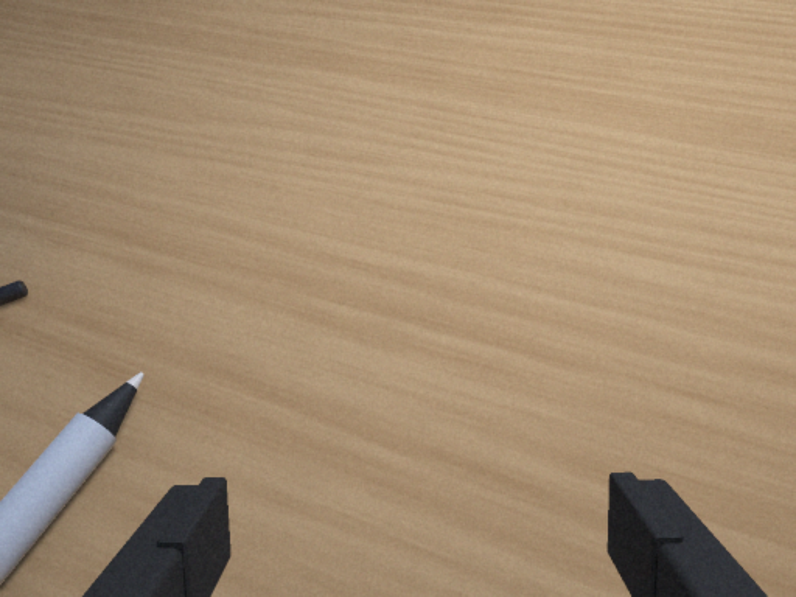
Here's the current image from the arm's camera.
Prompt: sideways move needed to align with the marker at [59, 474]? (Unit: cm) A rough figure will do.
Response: 12 centimeters left

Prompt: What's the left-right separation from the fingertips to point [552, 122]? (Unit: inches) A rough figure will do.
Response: 3 inches right

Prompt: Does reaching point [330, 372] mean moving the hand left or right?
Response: left

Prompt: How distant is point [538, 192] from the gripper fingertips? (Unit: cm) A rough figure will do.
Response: 20 centimeters

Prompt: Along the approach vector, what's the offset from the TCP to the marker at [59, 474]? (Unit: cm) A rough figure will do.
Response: 8 centimeters

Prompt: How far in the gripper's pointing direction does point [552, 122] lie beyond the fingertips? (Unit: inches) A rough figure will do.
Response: 8 inches

